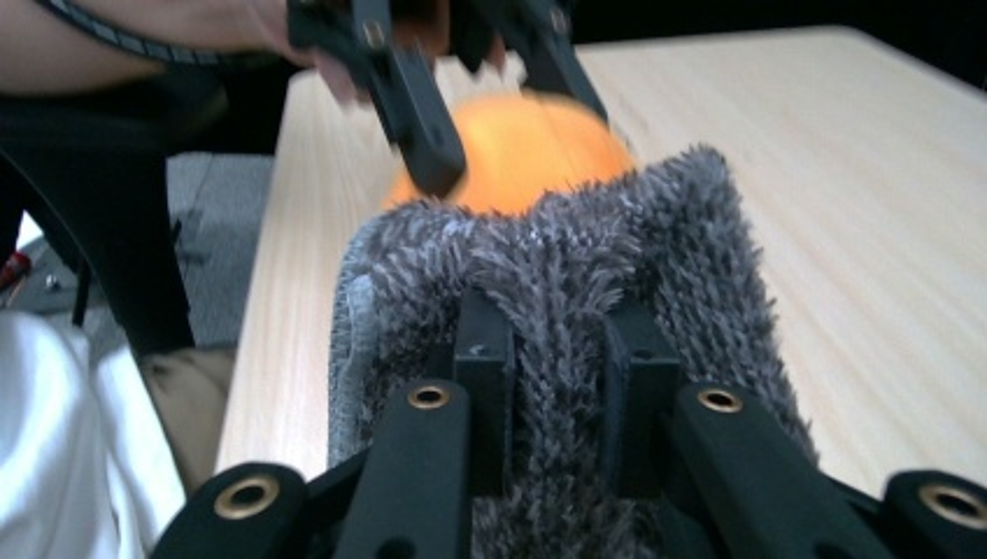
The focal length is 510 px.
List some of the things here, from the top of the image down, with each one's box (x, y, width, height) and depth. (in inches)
black chair: [0, 70, 226, 286]; 14.4 in
white cloth: [0, 312, 184, 247]; 10.1 in

